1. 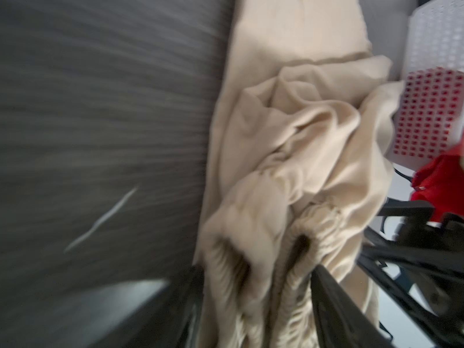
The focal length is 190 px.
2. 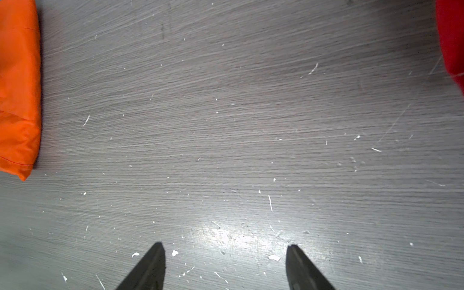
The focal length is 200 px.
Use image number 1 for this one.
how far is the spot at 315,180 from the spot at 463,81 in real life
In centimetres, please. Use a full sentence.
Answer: distance from the spot at 463,81 to the spot at 315,180 is roughly 40.1 centimeters
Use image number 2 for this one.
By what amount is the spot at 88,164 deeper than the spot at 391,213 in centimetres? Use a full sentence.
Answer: How much farther the spot at 88,164 is than the spot at 391,213 from the camera: 14.3 centimeters.
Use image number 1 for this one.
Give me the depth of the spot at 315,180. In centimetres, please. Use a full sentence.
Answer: The spot at 315,180 lies at roughly 9.8 centimeters from the camera.
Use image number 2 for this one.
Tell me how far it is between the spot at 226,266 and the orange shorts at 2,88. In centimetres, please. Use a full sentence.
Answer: In the real scene, the spot at 226,266 and the orange shorts at 2,88 are separated by 49.8 centimeters, point to point.
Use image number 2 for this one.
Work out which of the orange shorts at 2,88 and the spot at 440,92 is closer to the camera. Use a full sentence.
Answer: Comparing how far the orange shorts at 2,88 and the spot at 440,92 are from the camera, the nearer is the spot at 440,92.
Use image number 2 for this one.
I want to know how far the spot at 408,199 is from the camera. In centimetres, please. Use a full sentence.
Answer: The scene depth at the spot at 408,199 is 17.9 centimeters.
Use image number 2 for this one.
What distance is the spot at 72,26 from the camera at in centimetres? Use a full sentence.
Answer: The depth of the spot at 72,26 is 31.5 centimeters.
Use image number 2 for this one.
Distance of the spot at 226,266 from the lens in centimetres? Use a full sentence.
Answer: The spot at 226,266 lies at roughly 25.0 centimeters from the camera.
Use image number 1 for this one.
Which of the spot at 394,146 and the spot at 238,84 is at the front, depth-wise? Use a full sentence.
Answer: Looking at the spot at 394,146 and the spot at 238,84, the camera sits closer to the spot at 238,84.
